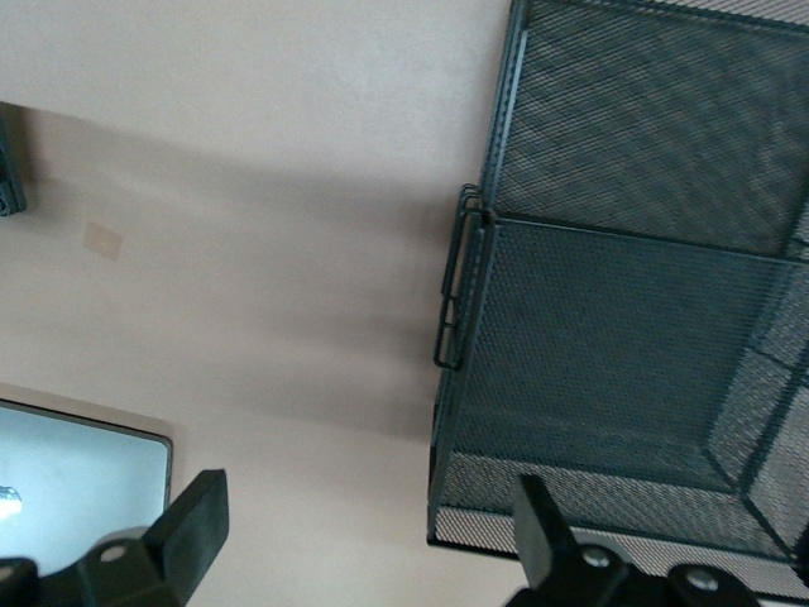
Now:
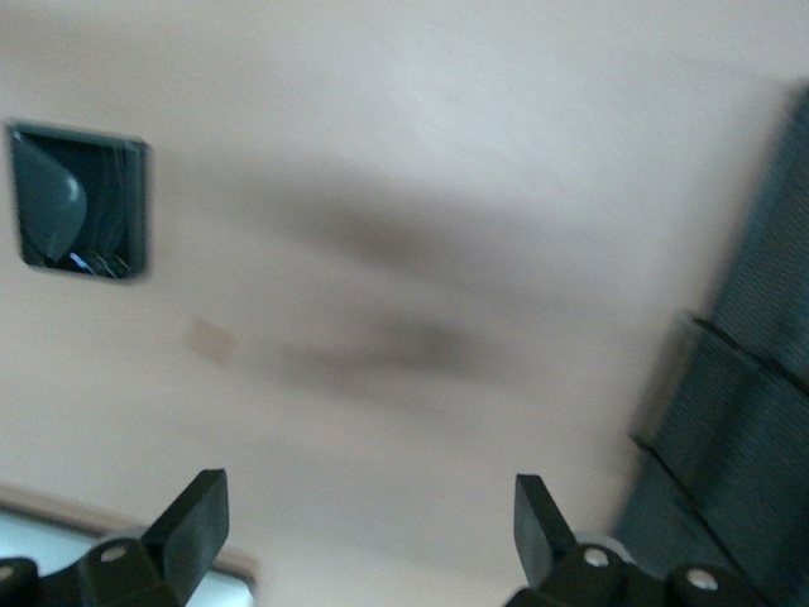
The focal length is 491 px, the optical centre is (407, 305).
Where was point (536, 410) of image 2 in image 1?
[362, 277]
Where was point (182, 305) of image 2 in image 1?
[77, 212]
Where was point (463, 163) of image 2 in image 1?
[269, 77]
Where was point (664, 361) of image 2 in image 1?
[455, 226]
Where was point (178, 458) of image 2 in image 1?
[94, 341]
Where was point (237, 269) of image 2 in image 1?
[113, 179]
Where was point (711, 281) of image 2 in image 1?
[479, 156]
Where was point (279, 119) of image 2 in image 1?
[125, 54]
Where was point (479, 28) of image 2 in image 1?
out of view
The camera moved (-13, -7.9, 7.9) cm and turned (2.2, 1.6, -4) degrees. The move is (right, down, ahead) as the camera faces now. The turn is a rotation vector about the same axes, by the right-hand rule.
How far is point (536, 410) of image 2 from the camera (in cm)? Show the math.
Same point in image 1: (362, 277)
Lens distortion: small
Without the rotation = (362, 277) rotated by (-2.2, -1.6, 4) degrees = (350, 292)
Parallax in x = 350 − 536 = -186 px
Pixels from centre = 350 − 407 = -57 px
Depth = (focal length × move right − pixels from centre × move ahead) ÷ parallax = (491 × (-13) − (-57) × 7.9) ÷ (-186) = (-6383 − (-450.3)) ÷ (-186) = -5932.7 ÷ (-186) = 31.9 cm
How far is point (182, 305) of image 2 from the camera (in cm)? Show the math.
Same point in image 1: (77, 212)
Lens distortion: small
Without the rotation = (77, 212) rotated by (-2.2, -1.6, 4) degrees = (66, 206)
Parallax in x = 66 − 182 = -116 px
Pixels from centre = 66 − 407 = -341 px
Depth = (focal length × move right − pixels from centre × move ahead) ÷ parallax = (491 × (-13) − (-341) × 7.9) ÷ (-116) = (-6383 − (-2693.9)) ÷ (-116) = -3689.1 ÷ (-116) = 31.8 cm
